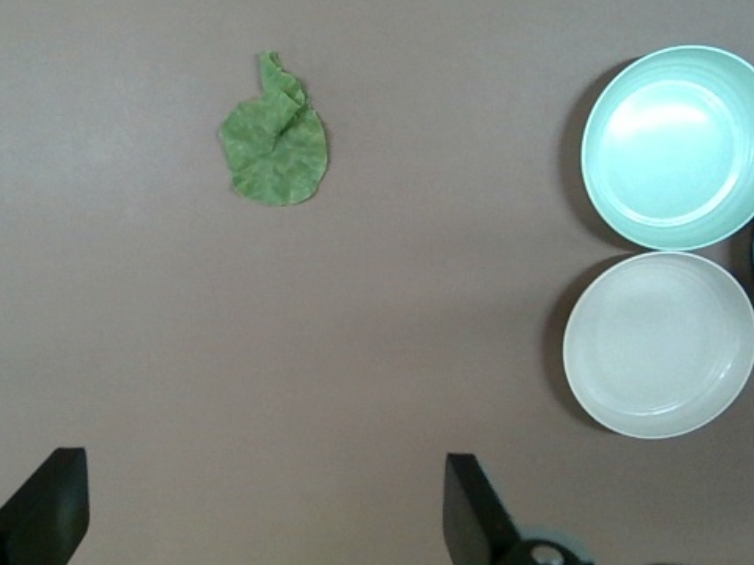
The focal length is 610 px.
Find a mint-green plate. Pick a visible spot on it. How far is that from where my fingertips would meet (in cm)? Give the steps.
Where the fingertips would meet: pixel (267, 483), depth: about 16.4 cm
Mint-green plate: pixel (684, 141), depth: about 60.1 cm
Forward = object depth - fingertip depth = 60.1 - 16.4 = 43.7 cm
Right of the fingertips: about 38.9 cm
Down from the fingertips: about -17.4 cm
Straight-line distance = sqrt(forward^2 + right^2 + down^2) = sqrt(43.7^2 + 38.9^2 + (-17.4)^2) = 61.0 cm
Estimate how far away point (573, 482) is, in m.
0.657
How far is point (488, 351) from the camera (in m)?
0.639
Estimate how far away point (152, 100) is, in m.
0.607
